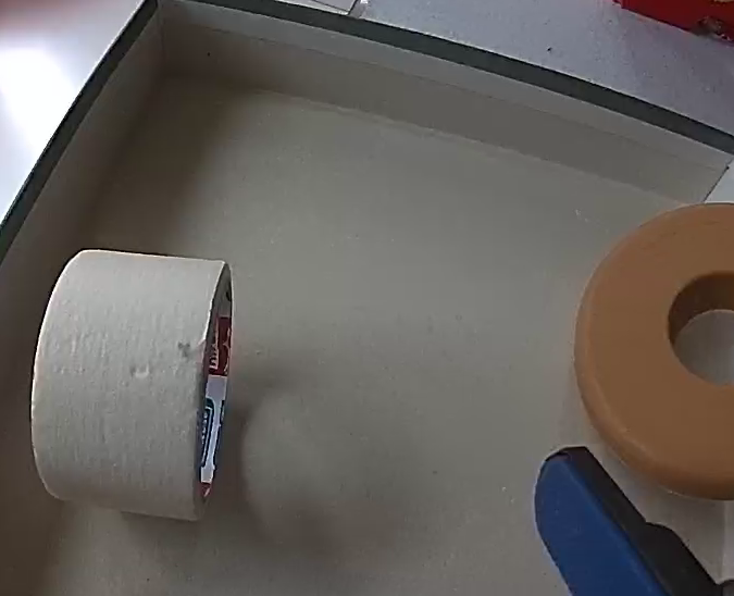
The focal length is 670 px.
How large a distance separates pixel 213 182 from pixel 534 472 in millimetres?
120

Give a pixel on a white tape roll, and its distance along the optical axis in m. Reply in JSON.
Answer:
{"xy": [132, 382], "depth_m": 0.103}

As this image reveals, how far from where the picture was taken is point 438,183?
0.205m

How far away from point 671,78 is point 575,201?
0.376ft

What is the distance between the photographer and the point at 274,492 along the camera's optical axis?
0.488ft

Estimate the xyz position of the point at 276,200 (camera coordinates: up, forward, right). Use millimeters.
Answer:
(28, 190, -26)

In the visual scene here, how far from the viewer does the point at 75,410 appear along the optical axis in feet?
0.336

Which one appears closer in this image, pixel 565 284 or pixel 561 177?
pixel 565 284

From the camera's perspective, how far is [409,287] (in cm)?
18.3

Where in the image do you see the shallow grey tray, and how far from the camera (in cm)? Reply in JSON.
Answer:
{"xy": [382, 66], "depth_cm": 20.0}

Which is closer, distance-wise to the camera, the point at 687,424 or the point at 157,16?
the point at 687,424

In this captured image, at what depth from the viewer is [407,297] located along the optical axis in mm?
182

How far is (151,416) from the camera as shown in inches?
4.08

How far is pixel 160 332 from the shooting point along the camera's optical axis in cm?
10.7

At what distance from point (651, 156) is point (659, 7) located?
13.5 cm

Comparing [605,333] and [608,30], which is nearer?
[605,333]

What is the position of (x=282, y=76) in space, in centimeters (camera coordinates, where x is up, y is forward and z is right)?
(7.1, 20.7, -2.6)

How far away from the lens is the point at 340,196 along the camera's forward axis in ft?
0.640

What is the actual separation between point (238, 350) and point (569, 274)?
0.331 ft
